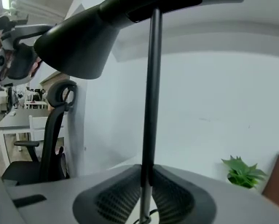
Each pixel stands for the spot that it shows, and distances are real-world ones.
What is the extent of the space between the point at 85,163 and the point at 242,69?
961mm

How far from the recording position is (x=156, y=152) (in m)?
0.531

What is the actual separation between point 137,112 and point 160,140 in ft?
0.659

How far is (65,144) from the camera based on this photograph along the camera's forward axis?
899mm

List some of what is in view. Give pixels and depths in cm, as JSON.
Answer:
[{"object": "thin upright stem", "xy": [149, 106], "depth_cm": 10.0}]

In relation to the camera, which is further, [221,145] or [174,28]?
[174,28]

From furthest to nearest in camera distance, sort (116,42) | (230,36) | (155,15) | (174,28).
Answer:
(116,42)
(174,28)
(230,36)
(155,15)

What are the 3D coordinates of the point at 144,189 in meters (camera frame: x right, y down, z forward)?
(0.004, 0.082, 0.103)

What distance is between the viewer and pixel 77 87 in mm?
694

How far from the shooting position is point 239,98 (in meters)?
0.317

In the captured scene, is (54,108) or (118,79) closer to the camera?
(54,108)

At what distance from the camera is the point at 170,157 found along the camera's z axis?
1.591 ft

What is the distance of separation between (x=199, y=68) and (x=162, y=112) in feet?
0.838

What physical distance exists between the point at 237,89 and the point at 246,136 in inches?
7.00

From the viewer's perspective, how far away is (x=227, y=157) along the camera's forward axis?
340 mm

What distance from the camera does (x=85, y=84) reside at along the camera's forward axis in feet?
2.030

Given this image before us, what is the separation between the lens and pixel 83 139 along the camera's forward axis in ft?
2.091

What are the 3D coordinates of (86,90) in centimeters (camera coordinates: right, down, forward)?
(-31.3, -12.3, 60.9)
